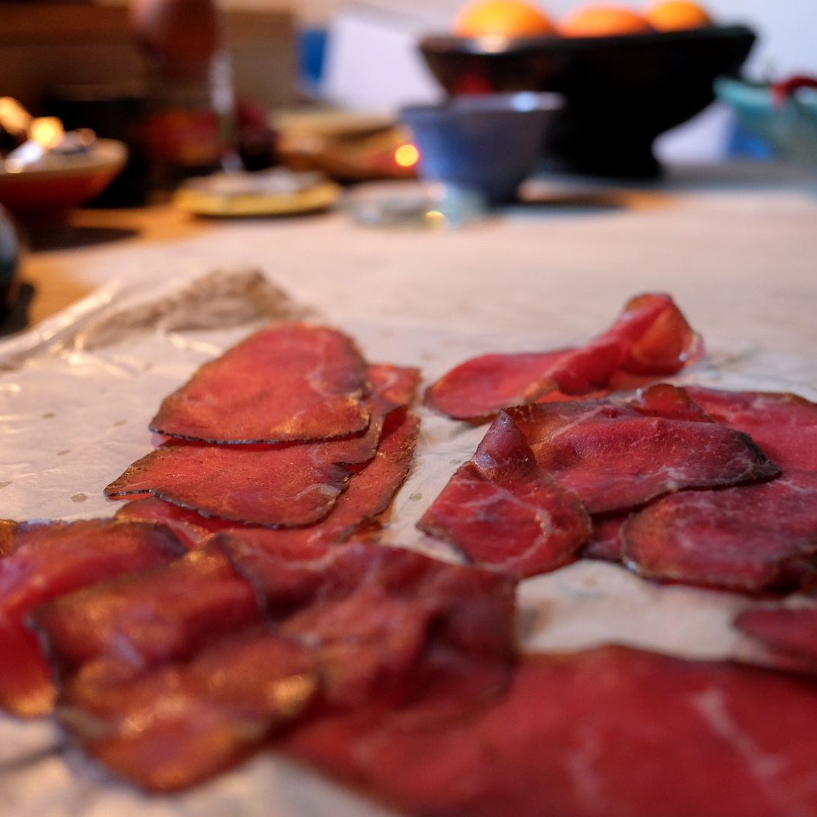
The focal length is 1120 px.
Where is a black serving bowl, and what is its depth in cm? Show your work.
Pixel: (601, 87)
Opposite edges: (436, 77), (737, 75)
Apparent span = √((737 − 436)² + (77 − 75)²) = 301 px
Physical span ≈ 21.6 cm
Distance from the camera = focal length × physical span / apparent span = 1120 × 21.6 / 301 = 80.4 cm
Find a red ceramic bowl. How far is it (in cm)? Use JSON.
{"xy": [40, 183], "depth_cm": 63.1}
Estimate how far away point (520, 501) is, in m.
0.347
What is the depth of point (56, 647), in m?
0.290
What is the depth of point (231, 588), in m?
0.303
